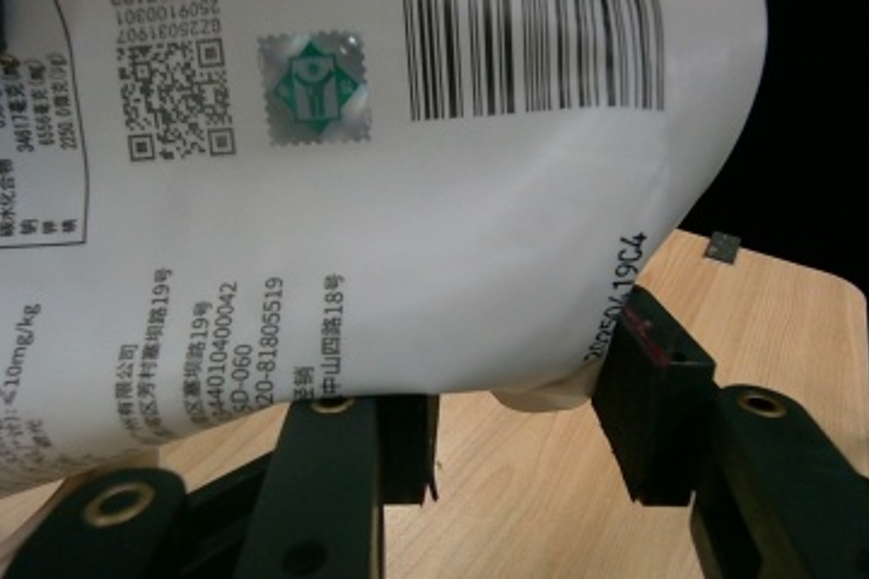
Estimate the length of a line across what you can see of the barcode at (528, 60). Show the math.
True span ≈ 3.1 cm
Edges: (409, 60), (662, 60)
Apparent span = 662 − 409 = 253 px
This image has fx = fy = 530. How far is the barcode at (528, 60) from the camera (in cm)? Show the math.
Distance from the camera = focal length × true span ÷ apparent span = 530 × 3.1 ÷ 253 = 6.5 cm
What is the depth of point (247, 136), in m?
0.066
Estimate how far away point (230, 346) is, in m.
0.065
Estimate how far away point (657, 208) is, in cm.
6.8
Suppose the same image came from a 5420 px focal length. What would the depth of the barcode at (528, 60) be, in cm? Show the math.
Distance from the camera = focal length × true span ÷ apparent span = 5420 × 3.1 ÷ 253 = 66.4 cm
